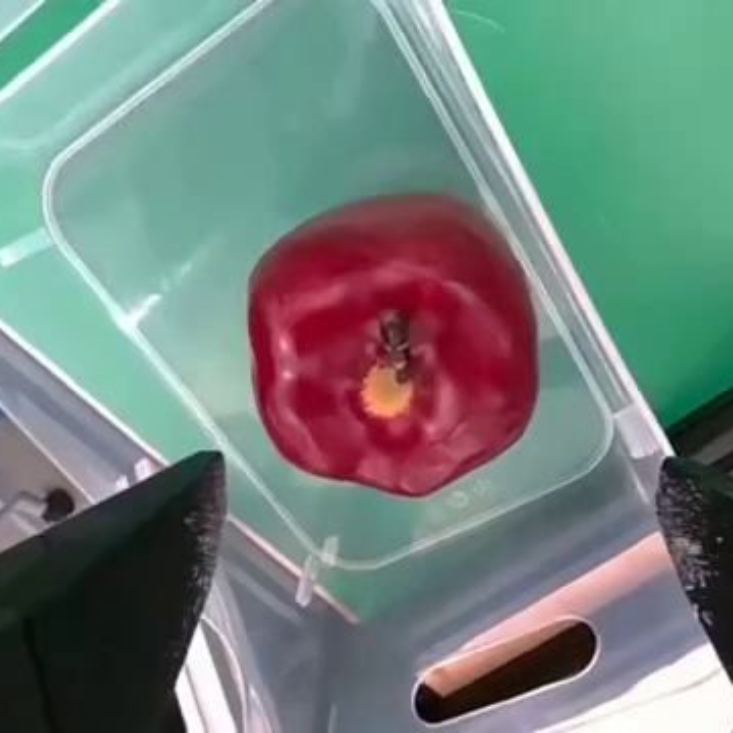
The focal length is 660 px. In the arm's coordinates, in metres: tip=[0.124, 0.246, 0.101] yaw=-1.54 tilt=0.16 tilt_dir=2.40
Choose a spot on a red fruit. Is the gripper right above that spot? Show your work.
Red fruit: at (391, 345)
Going straight down, the gripper lands at: (452, 406)
Gap right in the picture ≈ -0.012 m
Gap up in the picture ≈ 0.013 m
Picture right, in the arm's axes = (cos(yaw), sin(yaw)) = (cos(-1.54), sin(-1.54)) = (0.031, -1.000)
Picture up, in the arm's axes = (-sin(yaw), cos(yaw)) = (1.000, 0.031)
Move = gap right × picture right + gap up × picture up = -0.012 × (0.031, -1.000) + 0.013 × (1.000, 0.031) = (0.013, 0.012) m
New position = tip + move = (0.124, 0.246) + (0.013, 0.012) = (0.137, 0.258) m
Distance to move = √(0.013² + 0.012²) = 0.018 m
Lined up (within 0.02 m)? 0.018 < 0.02, so yes
